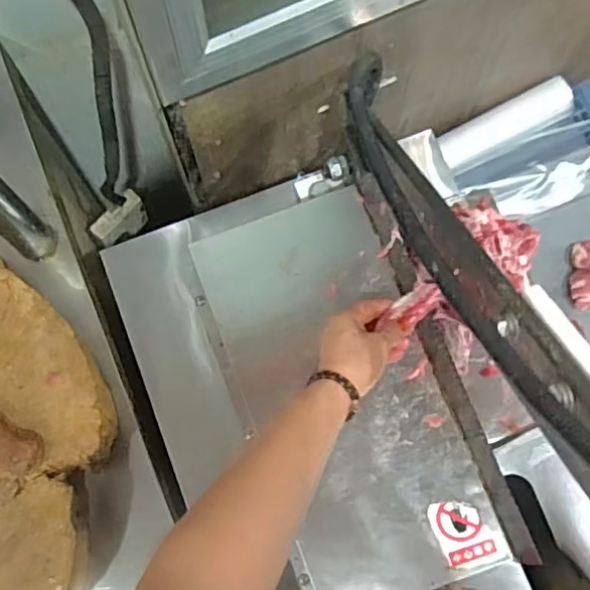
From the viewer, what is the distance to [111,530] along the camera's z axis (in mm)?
676

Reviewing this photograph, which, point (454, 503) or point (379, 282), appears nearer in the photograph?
point (454, 503)

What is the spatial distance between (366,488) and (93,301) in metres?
0.42

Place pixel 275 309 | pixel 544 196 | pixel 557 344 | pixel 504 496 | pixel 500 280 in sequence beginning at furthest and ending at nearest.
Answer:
pixel 544 196
pixel 275 309
pixel 504 496
pixel 500 280
pixel 557 344

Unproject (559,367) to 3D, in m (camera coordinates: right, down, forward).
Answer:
(0.184, 0.055, 0.429)

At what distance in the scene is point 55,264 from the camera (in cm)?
79.0

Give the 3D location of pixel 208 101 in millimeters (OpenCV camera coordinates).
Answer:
(-104, -216, 739)

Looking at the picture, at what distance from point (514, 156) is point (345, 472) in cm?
65.0

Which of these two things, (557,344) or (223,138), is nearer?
(557,344)

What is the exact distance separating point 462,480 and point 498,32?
0.60 m

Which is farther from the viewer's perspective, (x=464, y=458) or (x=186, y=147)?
(x=186, y=147)

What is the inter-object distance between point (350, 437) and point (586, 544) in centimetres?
30.0

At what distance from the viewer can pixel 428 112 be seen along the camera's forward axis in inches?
38.66

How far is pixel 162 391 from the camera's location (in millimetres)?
725

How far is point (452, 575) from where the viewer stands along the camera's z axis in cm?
59.8

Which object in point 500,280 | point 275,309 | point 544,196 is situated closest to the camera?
point 500,280

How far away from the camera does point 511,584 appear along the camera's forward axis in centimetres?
65.4

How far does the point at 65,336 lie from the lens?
641 mm

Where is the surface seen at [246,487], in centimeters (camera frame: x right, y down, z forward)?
(-3.6, 14.3, 41.7)

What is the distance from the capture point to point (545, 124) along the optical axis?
1050 millimetres

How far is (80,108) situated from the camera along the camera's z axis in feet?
3.42

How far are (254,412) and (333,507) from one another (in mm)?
137

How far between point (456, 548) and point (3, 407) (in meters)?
0.50
